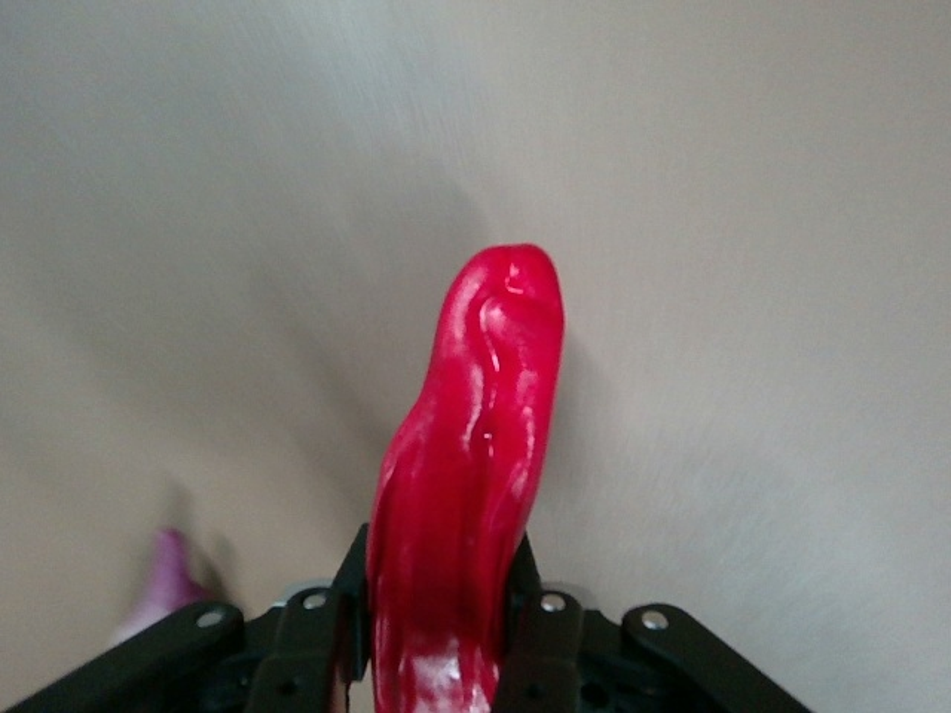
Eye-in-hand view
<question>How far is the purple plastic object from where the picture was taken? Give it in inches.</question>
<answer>roughly 6.8in</answer>
